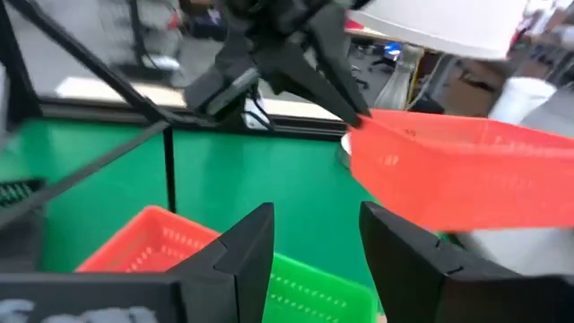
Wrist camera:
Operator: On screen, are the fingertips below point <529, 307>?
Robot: no
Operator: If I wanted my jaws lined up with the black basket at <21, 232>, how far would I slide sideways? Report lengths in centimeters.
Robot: 32.1 cm left
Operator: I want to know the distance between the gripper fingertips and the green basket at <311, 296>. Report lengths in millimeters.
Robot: 183 mm
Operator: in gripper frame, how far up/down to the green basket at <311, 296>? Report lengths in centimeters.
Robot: 14.8 cm down
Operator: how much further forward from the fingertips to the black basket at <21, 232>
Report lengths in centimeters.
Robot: 19.1 cm
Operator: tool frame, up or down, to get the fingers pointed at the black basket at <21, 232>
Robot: down
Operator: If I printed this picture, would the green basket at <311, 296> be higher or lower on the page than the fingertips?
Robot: lower
